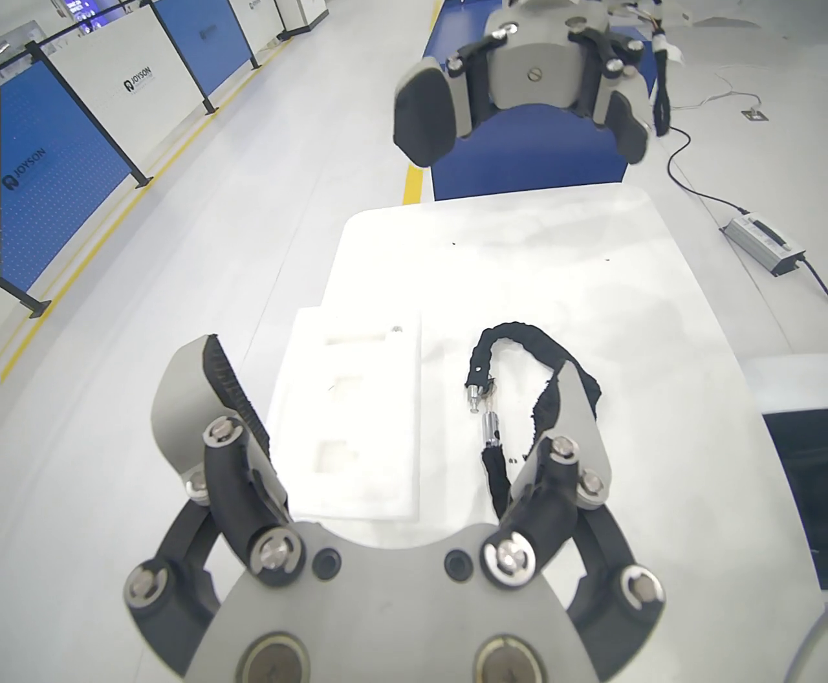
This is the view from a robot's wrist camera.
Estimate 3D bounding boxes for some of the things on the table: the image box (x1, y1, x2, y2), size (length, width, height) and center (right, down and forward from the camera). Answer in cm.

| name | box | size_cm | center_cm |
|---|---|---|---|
| white foam tray | [267, 308, 420, 520] | [29.3, 20.2, 4.4] | [-9.0, 7.8, 42.0] |

